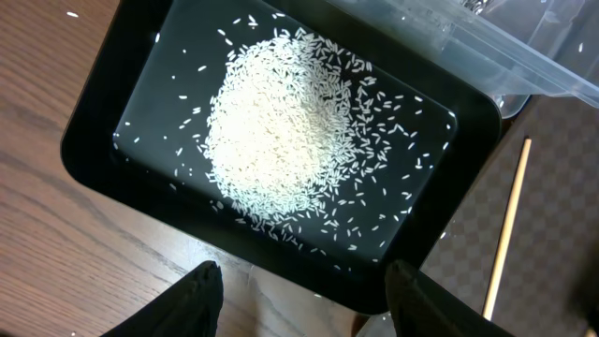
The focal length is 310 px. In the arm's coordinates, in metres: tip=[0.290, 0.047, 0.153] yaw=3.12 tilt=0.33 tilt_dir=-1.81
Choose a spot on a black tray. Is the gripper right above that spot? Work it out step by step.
Black tray: pixel (124, 178)
Going straight down, the gripper lands at: (286, 182)
Gap right in the image ≈ -0.131 m
Gap up in the image ≈ 0.004 m
Image right, in the arm's axes = (cos(yaw), sin(yaw)) = (cos(3.12), sin(3.12)) = (-1.000, 0.022)
Image up, in the arm's axes = (-sin(yaw), cos(yaw)) = (-0.022, -1.000)
Move = gap right × image right + gap up × image up = -0.131 × (-1.000, 0.022) + 0.004 × (-0.022, -1.000) = (0.131, -0.007) m
Target = tip + move = (0.290, 0.047) + (0.131, -0.007) = (0.421, 0.040) m
Length of the move = √(0.131² + (-0.007)²) = 0.131 m
Lined up (within 0.02 m)? 0.131 ≥ 0.02, so no
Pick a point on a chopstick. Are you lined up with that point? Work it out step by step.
Chopstick: pixel (517, 187)
Going straight down, the gripper lands at: (286, 182)
Gap right in the image ≈ 0.205 m
Gap up in the image ≈ -0.005 m
Image right, in the arm's axes = (cos(yaw), sin(yaw)) = (cos(3.12), sin(3.12)) = (-1.000, 0.022)
Image up, in the arm's axes = (-sin(yaw), cos(yaw)) = (-0.022, -1.000)
Move = gap right × image right + gap up × image up = 0.205 × (-1.000, 0.022) + (-0.005) × (-0.022, -1.000) = (-0.205, 0.010) m
Target = tip + move = (0.290, 0.047) + (-0.205, 0.010) = (0.085, 0.057) m
Length of the move = √((-0.205)² + 0.010²) = 0.205 m
Lined up (within 0.02 m)? 0.205 ≥ 0.02, so no
